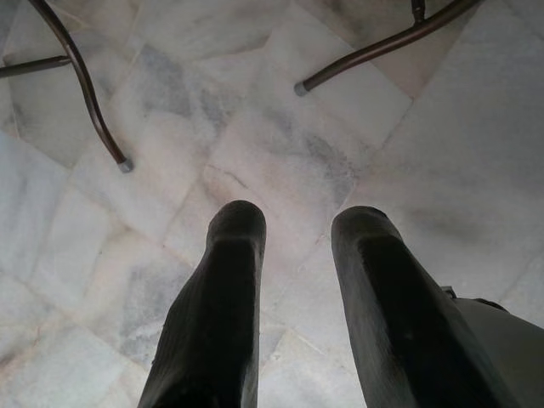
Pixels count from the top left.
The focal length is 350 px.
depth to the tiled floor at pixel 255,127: 71.6 centimetres
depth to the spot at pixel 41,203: 80.3 centimetres
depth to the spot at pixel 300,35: 70.4 centimetres
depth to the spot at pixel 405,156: 67.2 centimetres
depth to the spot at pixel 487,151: 64.5 centimetres
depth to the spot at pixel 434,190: 64.5 centimetres
